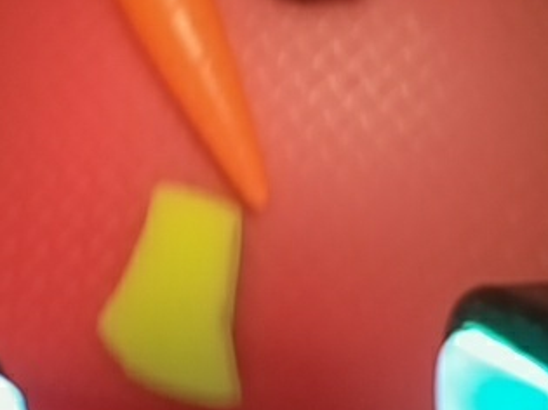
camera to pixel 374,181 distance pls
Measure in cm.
That's 18.9 centimetres.
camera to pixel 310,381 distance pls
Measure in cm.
That's 18.8 centimetres.
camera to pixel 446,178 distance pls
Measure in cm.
That's 18.9 centimetres.
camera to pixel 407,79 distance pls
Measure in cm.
That's 18.9 centimetres.
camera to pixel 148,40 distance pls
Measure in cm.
That's 17.4 centimetres.
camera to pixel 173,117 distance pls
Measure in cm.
That's 18.8 centimetres.
